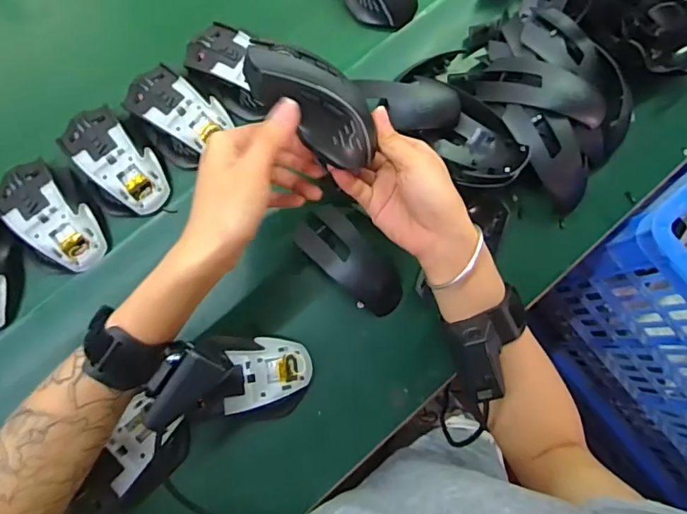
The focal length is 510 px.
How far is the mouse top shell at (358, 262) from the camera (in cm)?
47.1
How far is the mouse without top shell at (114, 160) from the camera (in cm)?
48.7
